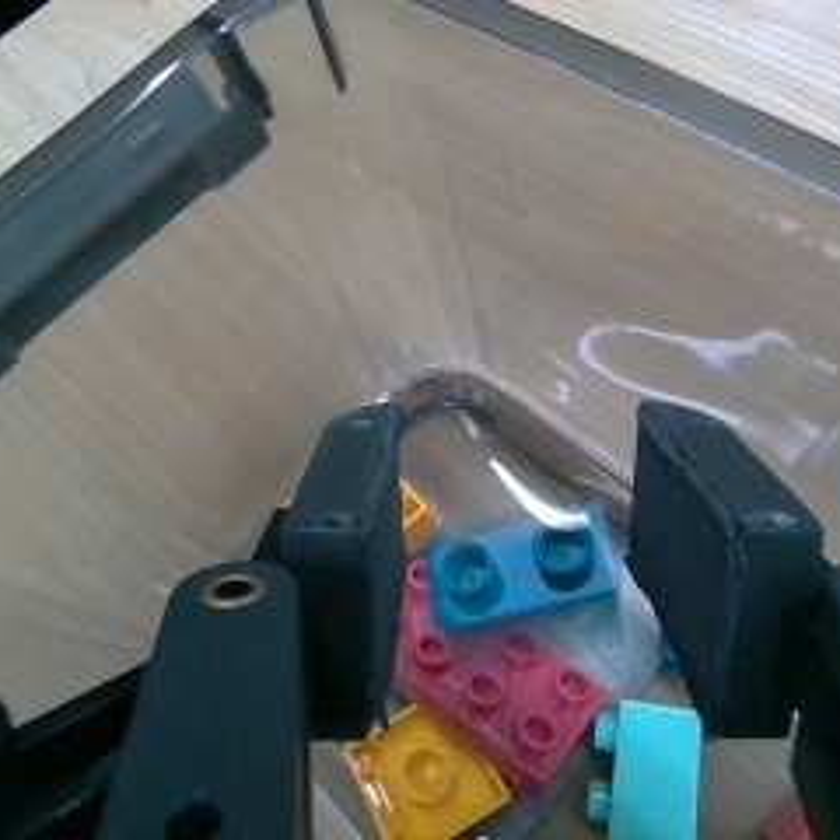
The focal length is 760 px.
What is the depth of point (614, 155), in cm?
28.7
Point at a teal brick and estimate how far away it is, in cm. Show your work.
Pixel: (645, 750)
Opposite edges: (610, 770), (698, 770)
Apparent size = 698 − 610 = 88 px
Actual size ≈ 2.0 cm
Distance = focal length × actual size / apparent size = 760 × 2.0 / 88 = 17.3 cm
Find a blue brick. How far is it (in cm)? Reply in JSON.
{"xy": [523, 568], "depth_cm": 20.0}
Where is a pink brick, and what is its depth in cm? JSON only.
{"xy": [498, 673], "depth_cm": 19.0}
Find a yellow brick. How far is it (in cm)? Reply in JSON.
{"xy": [425, 771], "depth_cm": 19.0}
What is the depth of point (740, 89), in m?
0.291
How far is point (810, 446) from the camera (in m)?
0.226
